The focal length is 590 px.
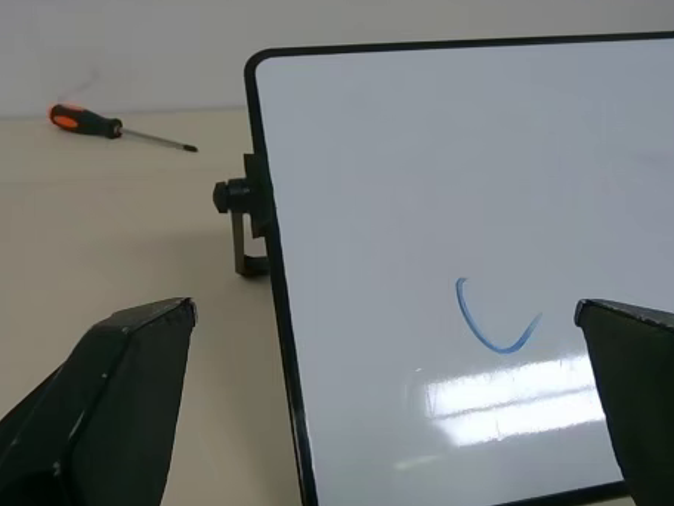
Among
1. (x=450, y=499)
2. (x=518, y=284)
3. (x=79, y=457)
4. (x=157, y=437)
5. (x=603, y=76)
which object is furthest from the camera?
(x=603, y=76)

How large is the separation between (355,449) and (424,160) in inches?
4.82

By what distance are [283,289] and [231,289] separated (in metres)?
0.096

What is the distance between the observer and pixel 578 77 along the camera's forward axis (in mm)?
278

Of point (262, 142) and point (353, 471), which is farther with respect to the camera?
point (262, 142)

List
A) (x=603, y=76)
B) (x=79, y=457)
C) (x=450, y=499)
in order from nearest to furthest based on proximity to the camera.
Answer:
(x=79, y=457), (x=450, y=499), (x=603, y=76)

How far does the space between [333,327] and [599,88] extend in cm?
17.6

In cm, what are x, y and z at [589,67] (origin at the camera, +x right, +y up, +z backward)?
(12.2, 9.0, -28.2)

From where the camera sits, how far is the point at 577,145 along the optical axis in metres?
0.261

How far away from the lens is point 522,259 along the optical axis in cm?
23.4

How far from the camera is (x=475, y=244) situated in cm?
23.5

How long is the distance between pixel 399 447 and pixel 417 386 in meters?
0.022

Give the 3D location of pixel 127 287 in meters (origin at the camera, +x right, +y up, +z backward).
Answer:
(-0.111, -0.019, -0.311)

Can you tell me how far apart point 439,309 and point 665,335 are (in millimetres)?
145

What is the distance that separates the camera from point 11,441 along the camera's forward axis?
0.061 m

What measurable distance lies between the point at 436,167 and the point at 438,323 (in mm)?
69

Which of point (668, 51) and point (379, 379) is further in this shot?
point (668, 51)

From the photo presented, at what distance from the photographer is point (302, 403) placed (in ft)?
0.666

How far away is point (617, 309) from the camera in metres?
0.092

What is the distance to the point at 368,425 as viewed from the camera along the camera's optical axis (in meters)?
0.202

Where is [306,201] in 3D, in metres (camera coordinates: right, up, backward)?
(-0.012, 0.020, -0.237)

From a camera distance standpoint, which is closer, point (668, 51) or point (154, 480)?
point (154, 480)

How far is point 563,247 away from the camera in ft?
0.782
